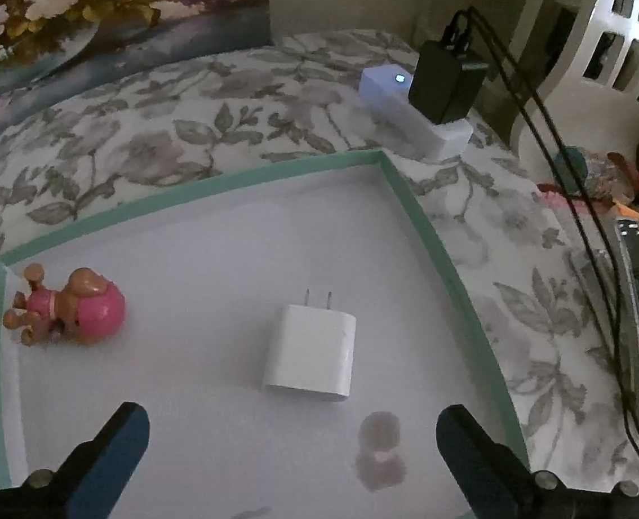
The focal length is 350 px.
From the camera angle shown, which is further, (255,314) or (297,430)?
(255,314)

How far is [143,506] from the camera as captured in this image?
5.13 inches

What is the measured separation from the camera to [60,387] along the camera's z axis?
15.5 cm

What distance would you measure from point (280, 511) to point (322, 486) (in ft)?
0.083

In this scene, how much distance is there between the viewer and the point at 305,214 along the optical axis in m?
0.230

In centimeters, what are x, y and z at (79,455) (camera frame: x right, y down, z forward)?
(-5.9, 4.7, 6.0)

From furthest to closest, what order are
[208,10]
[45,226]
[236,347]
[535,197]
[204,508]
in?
[208,10]
[535,197]
[45,226]
[236,347]
[204,508]

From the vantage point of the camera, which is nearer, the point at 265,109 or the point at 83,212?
the point at 83,212

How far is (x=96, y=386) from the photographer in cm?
16.0

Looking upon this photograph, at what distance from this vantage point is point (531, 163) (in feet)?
1.033

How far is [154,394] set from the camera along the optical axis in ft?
0.534

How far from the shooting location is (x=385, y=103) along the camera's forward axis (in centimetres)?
29.4

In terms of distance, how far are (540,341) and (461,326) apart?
0.241 feet

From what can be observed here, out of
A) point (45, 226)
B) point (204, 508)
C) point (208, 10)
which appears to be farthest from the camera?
point (208, 10)

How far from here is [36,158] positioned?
10.12 inches

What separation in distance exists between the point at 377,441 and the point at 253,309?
10.1cm

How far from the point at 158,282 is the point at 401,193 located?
167mm

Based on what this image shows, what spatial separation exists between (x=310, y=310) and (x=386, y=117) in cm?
21.7

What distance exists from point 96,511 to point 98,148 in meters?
0.306

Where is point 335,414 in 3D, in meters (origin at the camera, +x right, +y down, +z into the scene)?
(0.009, 0.080, 0.168)

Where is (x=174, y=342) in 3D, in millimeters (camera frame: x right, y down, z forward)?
(-81, 46, 179)

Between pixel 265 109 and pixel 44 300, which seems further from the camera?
pixel 265 109

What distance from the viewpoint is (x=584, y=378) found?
192mm
